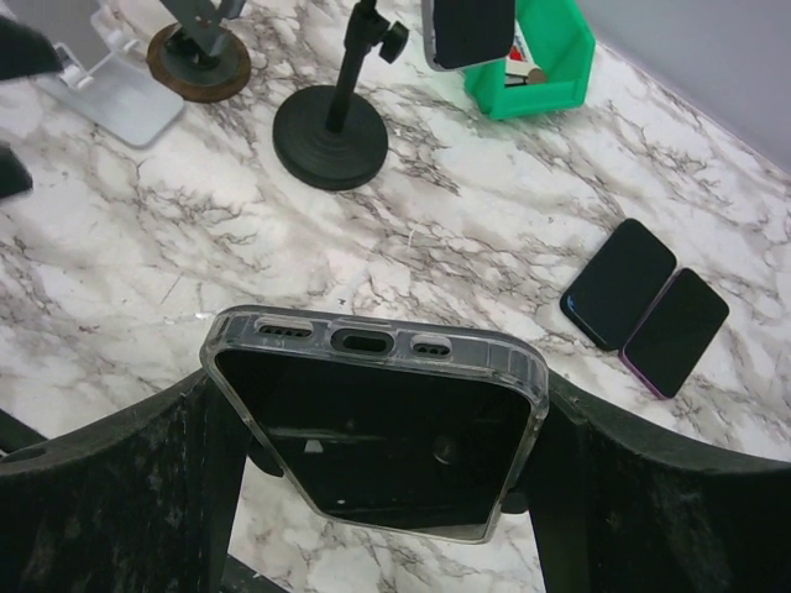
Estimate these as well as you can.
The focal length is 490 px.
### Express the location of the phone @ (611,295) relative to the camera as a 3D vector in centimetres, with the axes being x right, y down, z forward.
(21.6, -0.4, 49.3)

